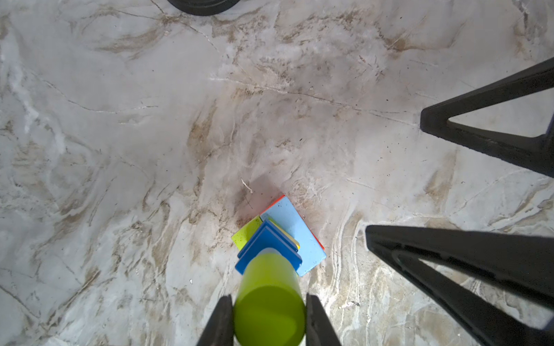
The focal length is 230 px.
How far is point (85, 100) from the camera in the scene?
0.255 meters

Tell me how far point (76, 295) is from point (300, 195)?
0.855ft

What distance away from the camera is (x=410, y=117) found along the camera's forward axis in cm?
25.0

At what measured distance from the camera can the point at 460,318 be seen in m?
0.091

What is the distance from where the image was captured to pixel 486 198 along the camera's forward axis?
24.4 cm

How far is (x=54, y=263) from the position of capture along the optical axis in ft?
0.800

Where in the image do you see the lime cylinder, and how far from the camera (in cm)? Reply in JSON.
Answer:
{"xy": [268, 330], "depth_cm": 8.8}

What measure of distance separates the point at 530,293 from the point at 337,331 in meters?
0.215

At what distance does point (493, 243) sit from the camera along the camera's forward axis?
0.233 feet

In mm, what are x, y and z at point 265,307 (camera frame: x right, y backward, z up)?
(-5, -89, -49)

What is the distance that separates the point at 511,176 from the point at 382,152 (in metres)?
0.133

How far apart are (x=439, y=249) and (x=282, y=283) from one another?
0.189ft

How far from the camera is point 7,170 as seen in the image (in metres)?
0.251

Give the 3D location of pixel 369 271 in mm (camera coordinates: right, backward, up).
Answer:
(96, -240, -96)

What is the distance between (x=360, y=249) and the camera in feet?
0.792
